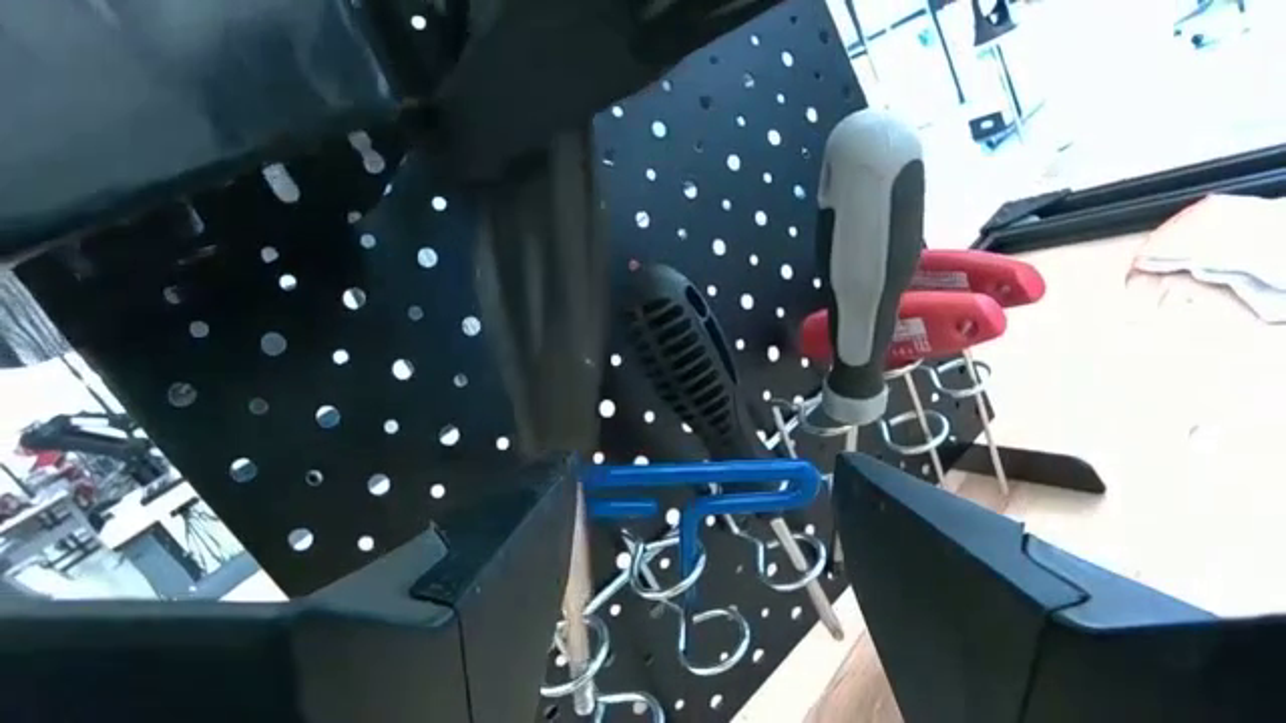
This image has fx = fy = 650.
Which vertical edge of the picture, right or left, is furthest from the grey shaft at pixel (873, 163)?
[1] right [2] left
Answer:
[2]
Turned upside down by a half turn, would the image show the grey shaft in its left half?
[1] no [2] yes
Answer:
[2]
